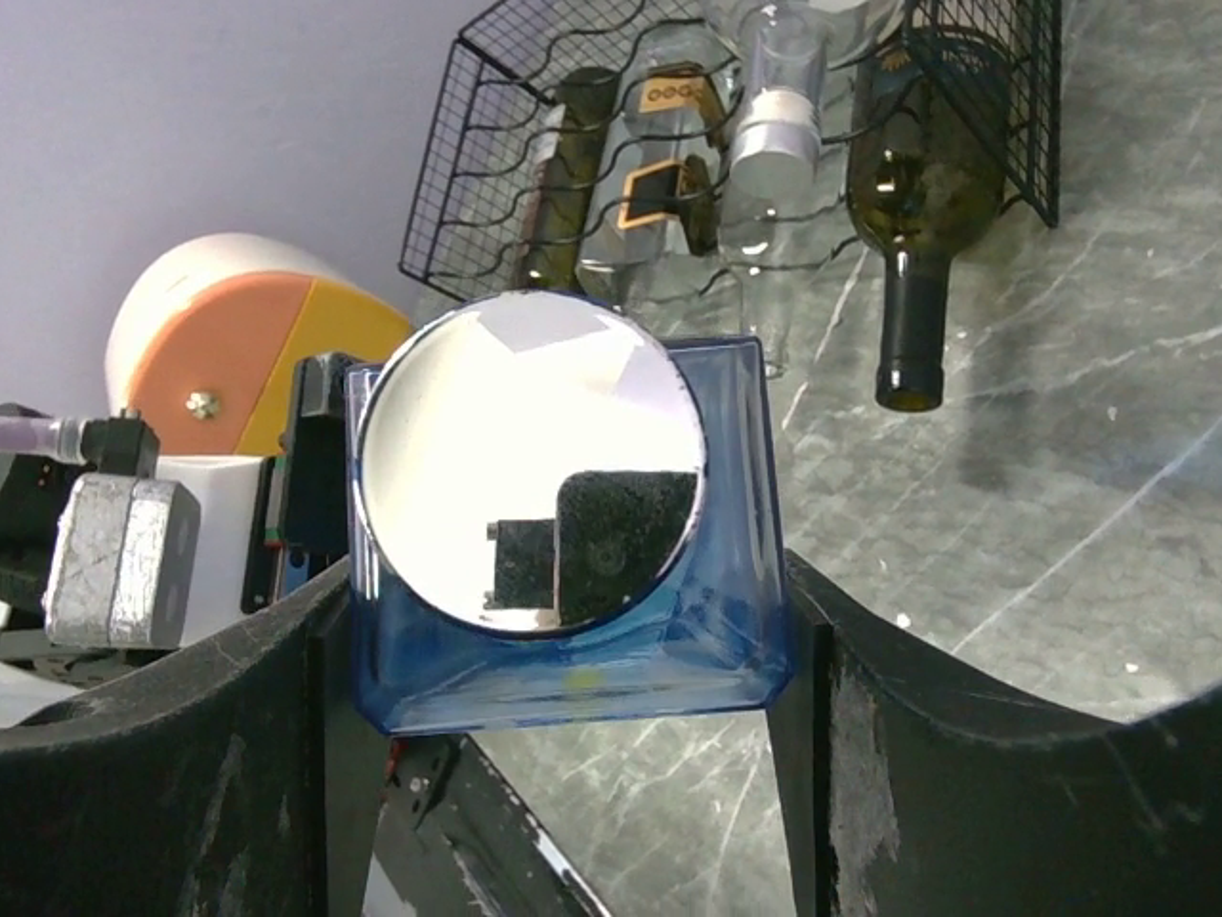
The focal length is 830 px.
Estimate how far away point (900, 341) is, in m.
0.375
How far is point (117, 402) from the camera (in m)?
0.581
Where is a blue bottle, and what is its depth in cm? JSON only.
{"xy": [688, 658], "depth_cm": 10.8}
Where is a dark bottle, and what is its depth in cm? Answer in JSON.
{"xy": [925, 170], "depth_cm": 38.1}
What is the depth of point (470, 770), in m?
0.585
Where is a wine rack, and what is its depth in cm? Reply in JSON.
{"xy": [531, 39], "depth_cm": 86.2}
